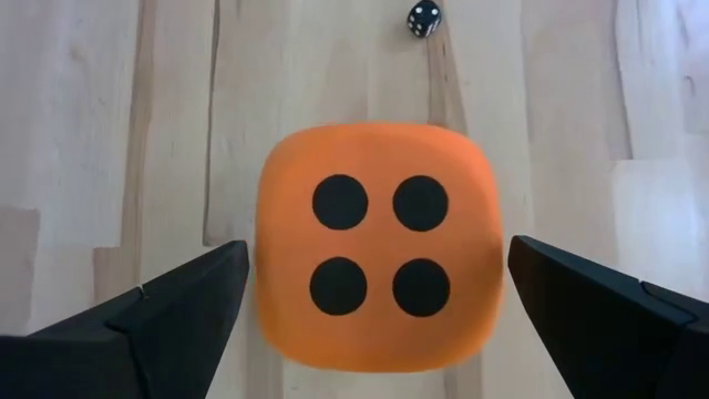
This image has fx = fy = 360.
the depth move for the small black die @ (424, 28) to reach the orange-red die @ (380, 234), relative to the camera, is closer
Toward the orange-red die @ (380, 234), the small black die @ (424, 28) must move in the image in this vertical direction: down.
Direction to move the gripper sideways, toward the small black die @ (424, 28): right.
